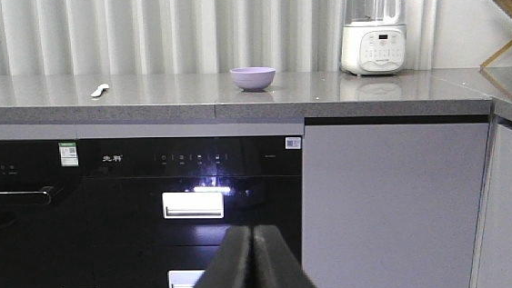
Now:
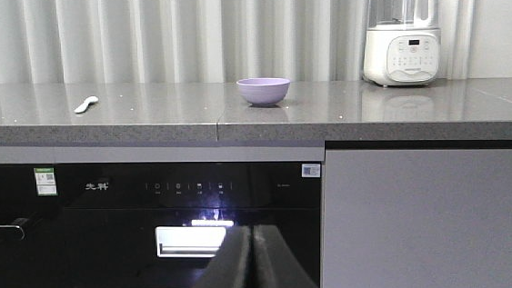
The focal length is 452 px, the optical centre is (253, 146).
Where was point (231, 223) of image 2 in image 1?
[227, 190]
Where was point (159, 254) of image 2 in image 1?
[165, 216]
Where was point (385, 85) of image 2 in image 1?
[359, 75]
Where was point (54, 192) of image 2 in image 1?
[75, 163]
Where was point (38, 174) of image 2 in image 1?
[62, 148]
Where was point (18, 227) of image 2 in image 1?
[45, 193]
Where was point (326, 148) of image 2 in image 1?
[306, 124]
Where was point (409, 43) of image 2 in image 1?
[379, 37]
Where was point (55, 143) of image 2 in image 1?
[77, 121]
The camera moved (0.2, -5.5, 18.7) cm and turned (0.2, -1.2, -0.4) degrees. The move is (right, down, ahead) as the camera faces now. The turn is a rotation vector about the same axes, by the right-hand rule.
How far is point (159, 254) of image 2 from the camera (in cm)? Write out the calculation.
Match in image 1: (165, 216)
Lens distortion: small
With the camera's turn undone = (165, 216) rotated by (-0.2, 1.2, 0.4) degrees = (174, 217)
Disparity in y = 217 - 254 = -37 px
Pixels from centre = 217 - 146 = 71 px
Depth = (focal length * move down - pixels from centre * move ahead) / disparity = (452 * (-5.5) - 71 * 18.7) / (-37) = (-2486 - 1327.7) / (-37) = -3813.7 / (-37) = 103.1 cm
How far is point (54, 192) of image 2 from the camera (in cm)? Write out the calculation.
Match in image 1: (75, 163)
Lens distortion: small
With the camera's turn undone = (75, 163) rotated by (-0.2, 1.2, 0.4) degrees = (86, 163)
Disparity in x = 86 - 54 = 32 px
Pixels from centre = 86 - 253 = -167 px
Depth = (focal length * move right - pixels from centre * move ahead) / disparity = (452 * 0.2 - (-167) * 18.7) / 32 = (90.4 - (-3122.9)) / 32 = 3213.3 / 32 = 100.4 cm
